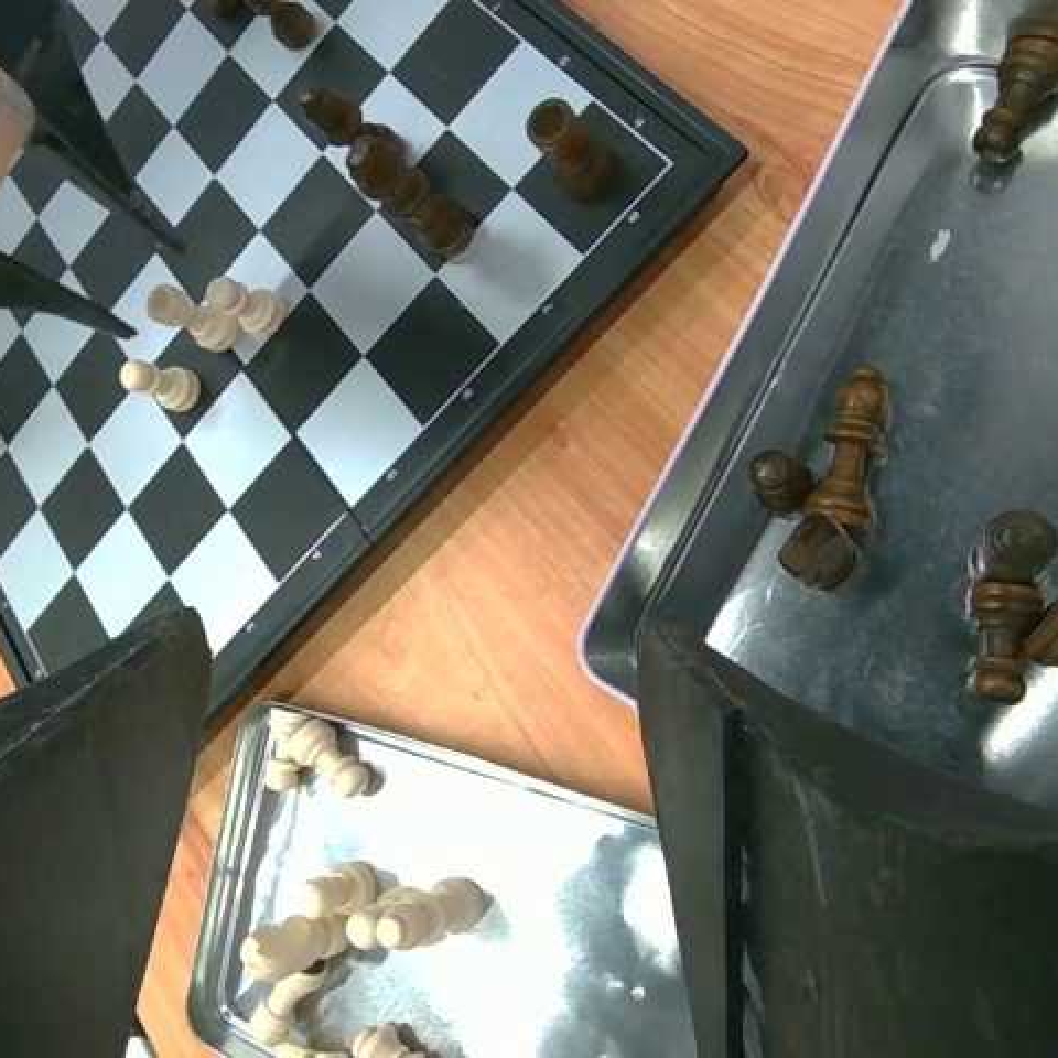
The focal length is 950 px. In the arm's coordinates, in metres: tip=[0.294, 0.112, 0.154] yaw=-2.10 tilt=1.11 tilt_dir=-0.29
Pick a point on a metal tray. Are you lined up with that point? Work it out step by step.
Metal tray: pixel (558, 981)
Spot straight below the gripper: (596, 657)
Gap right in the image ~ -0.033 m
Gap up in the image ~ -0.091 m
Image right, in the arm's axes = (cos(yaw), sin(yaw)) = (cos(-2.10), sin(-2.10)) = (-0.505, -0.863)
Image up, in the arm's axes = (-sin(yaw), cos(yaw)) = (0.863, -0.505)
Move = gap right * image right + gap up * image up = -0.033 * (-0.505, -0.863) + (-0.091) * (0.863, -0.505) = (-0.062, 0.074) m
New position = tip + move = (0.294, 0.112) + (-0.062, 0.074) = (0.232, 0.186) m
Distance to move = sqrt((-0.062)**2 + 0.074**2) = 0.097 m
Lined up (within 0.02 m)? 0.097 >= 0.02, so no
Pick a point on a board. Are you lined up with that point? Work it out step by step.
Board: pixel (144, 508)
Spot straight below the gripper: (596, 657)
Gap right in the image ~ -0.184 m
Gap up in the image ~ 0.061 m
Image right, in the arm's axes = (cos(yaw), sin(yaw)) = (cos(-2.10), sin(-2.10)) = (-0.505, -0.863)
Image up, in the arm's axes = (-sin(yaw), cos(yaw)) = (0.863, -0.505)
Move = gap right * image right + gap up * image up = -0.184 * (-0.505, -0.863) + 0.061 * (0.863, -0.505) = (0.146, 0.128) m
New position = tip + move = (0.294, 0.112) + (0.146, 0.128) = (0.440, 0.240) m
Distance to move = sqrt(0.146**2 + 0.128**2) = 0.194 m
Lined up (within 0.02 m)? 0.194 >= 0.02, so no
